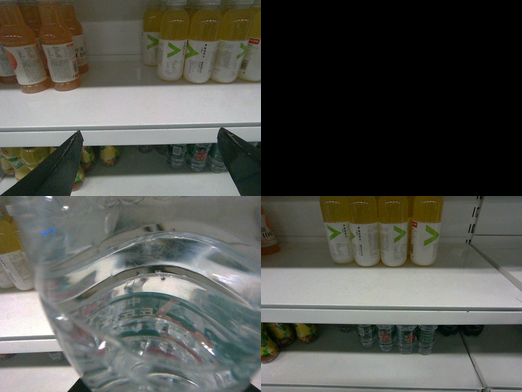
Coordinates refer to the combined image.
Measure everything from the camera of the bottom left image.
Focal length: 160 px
### How far from the camera would you say the spot at (23,302) is?
1) 0.97 m 2) 0.39 m 3) 0.61 m
2) 0.39 m

### Is the distance from the camera to the spot at (89,385) smaller than the distance from the camera to the spot at (12,327)?
1) Yes 2) No
1) Yes

### How much distance separates the camera from the spot at (21,298)?
1) 0.26 m 2) 0.40 m
2) 0.40 m

### How far off is the spot at (12,297) from whoever took this picture?
1) 0.21 m 2) 0.78 m 3) 1.50 m 4) 0.41 m
4) 0.41 m

### If I'm looking through this camera, how far away is the spot at (20,278)?
1) 0.38 m 2) 0.80 m 3) 0.18 m 4) 0.08 m
1) 0.38 m

### Estimate how far from the lens the spot at (19,264) is.
1) 0.75 m 2) 0.37 m
2) 0.37 m

### How far is it from the spot at (20,278) over to the spot at (23,302)?
1) 0.06 m 2) 0.03 m 3) 0.10 m
1) 0.06 m

